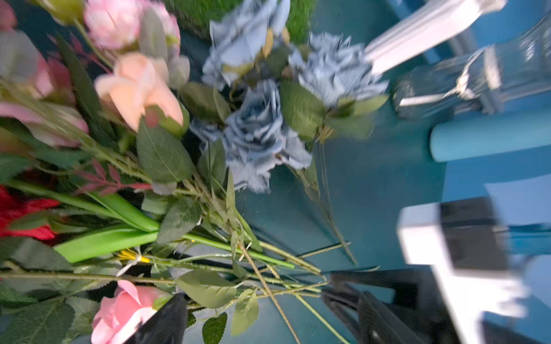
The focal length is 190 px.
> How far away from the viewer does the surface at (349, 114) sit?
16.0 centimetres
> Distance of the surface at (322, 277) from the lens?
34.0 centimetres
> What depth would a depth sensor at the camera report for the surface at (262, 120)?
17.8 centimetres
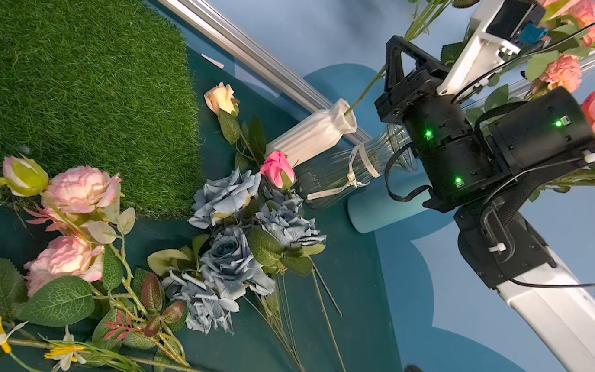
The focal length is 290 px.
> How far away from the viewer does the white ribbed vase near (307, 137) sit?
46.3 centimetres
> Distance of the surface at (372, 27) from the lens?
53.8 centimetres
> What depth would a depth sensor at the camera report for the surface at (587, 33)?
48.9 centimetres
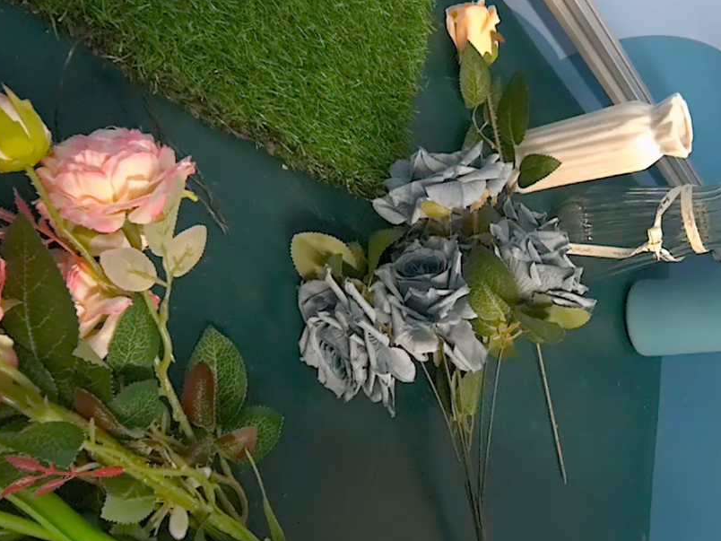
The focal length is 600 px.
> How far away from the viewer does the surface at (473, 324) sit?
41.7 centimetres
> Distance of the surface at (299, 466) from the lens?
41.4 centimetres
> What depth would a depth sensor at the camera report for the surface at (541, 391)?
61.6 centimetres
